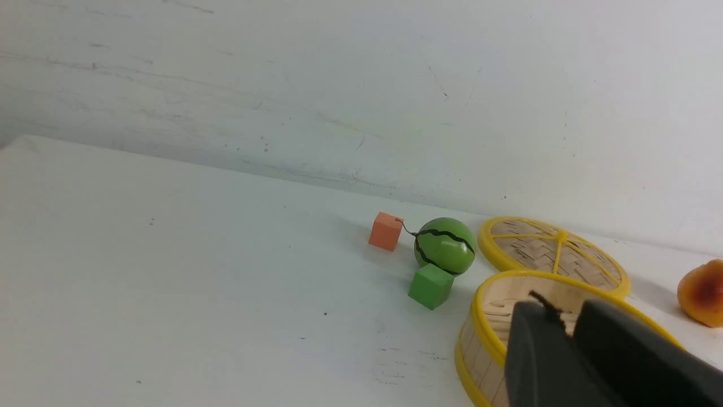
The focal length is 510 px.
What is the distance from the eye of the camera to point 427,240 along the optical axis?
616 mm

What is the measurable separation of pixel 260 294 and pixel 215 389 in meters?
0.136

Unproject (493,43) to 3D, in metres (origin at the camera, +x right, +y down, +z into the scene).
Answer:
(0.185, -0.240, 0.738)

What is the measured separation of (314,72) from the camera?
74.6cm

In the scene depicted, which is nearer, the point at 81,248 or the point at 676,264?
the point at 81,248

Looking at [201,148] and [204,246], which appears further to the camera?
[201,148]

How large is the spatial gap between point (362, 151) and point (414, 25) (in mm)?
204

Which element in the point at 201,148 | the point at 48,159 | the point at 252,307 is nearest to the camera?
the point at 252,307

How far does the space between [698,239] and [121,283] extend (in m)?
0.951

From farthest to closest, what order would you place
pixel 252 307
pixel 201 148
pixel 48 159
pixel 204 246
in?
1. pixel 201 148
2. pixel 48 159
3. pixel 204 246
4. pixel 252 307

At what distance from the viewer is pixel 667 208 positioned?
0.896 metres

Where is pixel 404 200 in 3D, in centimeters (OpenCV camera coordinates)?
(6.7, -1.6, 85.9)

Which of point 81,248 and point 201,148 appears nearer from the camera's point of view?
point 81,248

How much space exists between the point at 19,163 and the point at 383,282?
49.5 centimetres

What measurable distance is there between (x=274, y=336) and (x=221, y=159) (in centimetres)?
40.6

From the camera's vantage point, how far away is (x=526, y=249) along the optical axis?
2.380 ft

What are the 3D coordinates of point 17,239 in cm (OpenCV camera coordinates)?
(-35.3, 3.1, 52.1)

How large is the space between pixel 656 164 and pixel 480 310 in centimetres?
55.5

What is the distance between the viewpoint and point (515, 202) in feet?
2.874

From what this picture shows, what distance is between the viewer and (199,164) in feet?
2.601

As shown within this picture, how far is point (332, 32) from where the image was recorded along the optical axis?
28.27 inches

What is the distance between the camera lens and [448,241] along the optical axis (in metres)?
0.604

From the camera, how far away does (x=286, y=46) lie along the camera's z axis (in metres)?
0.723
